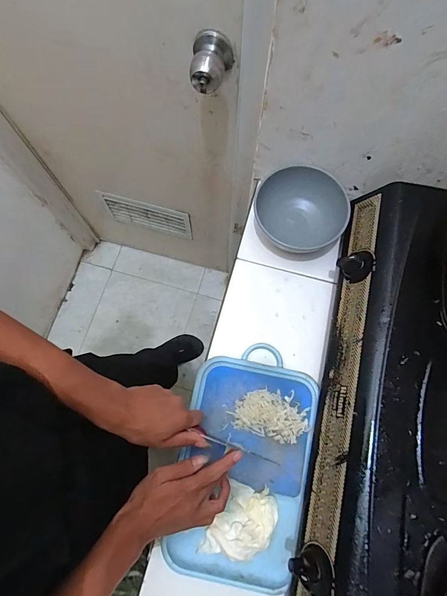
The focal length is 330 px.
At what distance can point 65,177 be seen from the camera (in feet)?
3.40

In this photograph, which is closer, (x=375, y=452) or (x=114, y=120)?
(x=375, y=452)

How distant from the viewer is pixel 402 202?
519mm

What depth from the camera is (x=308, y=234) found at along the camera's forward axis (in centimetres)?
63.8

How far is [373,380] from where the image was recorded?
17.86 inches

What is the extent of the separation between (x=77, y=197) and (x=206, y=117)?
66.5 cm

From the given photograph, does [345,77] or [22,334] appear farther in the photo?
[345,77]

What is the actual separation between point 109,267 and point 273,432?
3.874 feet

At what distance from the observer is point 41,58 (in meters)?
0.68

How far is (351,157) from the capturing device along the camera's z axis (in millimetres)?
564

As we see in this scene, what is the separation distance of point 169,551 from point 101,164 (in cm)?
93.1

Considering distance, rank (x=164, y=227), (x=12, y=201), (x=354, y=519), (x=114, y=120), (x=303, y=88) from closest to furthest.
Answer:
(x=354, y=519) < (x=303, y=88) < (x=114, y=120) < (x=12, y=201) < (x=164, y=227)

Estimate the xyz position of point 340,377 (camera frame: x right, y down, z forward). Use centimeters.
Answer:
(17.3, 11.8, 49.5)

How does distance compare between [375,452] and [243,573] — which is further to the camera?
[243,573]

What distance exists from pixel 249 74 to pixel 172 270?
3.302ft

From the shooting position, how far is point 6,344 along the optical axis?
0.35 m

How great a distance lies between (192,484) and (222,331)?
24.1cm

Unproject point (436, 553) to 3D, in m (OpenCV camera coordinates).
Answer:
(0.249, 0.298, 0.391)

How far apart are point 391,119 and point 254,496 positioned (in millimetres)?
581

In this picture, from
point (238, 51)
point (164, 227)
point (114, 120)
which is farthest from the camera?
point (164, 227)

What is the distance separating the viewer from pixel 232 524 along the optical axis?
19.48 inches

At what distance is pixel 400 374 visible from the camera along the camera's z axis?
17.66 inches

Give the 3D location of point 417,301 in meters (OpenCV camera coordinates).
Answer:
(0.278, 0.004, 0.479)
